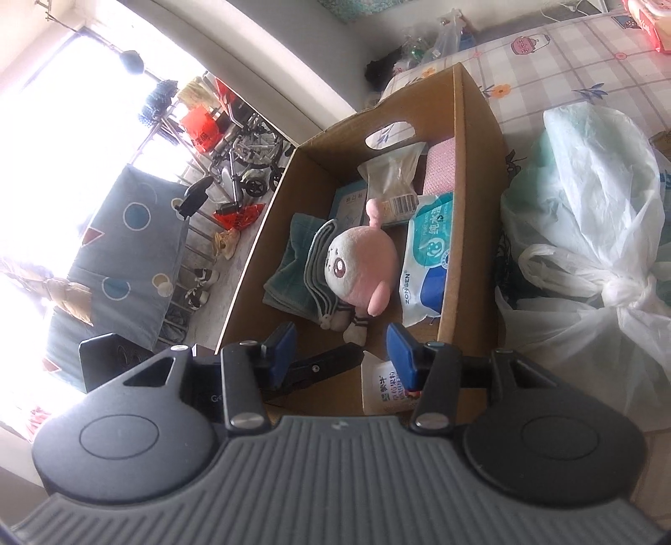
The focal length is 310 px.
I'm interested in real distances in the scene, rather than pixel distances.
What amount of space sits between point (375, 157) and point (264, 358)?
1.355ft

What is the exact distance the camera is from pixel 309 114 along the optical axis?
6.156 feet

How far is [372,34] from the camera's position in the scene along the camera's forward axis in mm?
1723

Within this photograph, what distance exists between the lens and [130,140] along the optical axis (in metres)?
2.38

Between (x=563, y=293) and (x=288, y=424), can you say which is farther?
(x=563, y=293)

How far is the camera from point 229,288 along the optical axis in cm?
207.4

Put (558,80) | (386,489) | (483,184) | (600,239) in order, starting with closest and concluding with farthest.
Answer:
(386,489)
(600,239)
(483,184)
(558,80)

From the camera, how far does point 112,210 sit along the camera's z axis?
6.540 ft

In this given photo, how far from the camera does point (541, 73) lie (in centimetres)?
37.1

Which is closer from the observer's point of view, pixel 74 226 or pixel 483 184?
pixel 483 184

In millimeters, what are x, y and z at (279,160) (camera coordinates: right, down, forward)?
(-445, -739, 2250)

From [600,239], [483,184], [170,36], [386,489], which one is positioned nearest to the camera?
[386,489]

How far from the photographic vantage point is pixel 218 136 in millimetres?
2321

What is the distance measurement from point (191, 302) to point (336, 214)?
7.075 feet

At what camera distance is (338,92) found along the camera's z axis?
1.65 m

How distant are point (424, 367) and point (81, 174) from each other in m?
3.11

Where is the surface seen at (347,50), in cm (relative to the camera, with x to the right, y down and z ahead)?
(5.7, -135.2, 170.6)

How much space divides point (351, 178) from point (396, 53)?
1751 millimetres

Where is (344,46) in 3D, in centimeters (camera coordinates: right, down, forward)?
(3.5, -137.6, 168.8)

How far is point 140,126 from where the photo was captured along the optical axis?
2.43m

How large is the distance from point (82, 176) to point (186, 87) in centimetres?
130.8

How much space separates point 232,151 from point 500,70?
2.04 meters
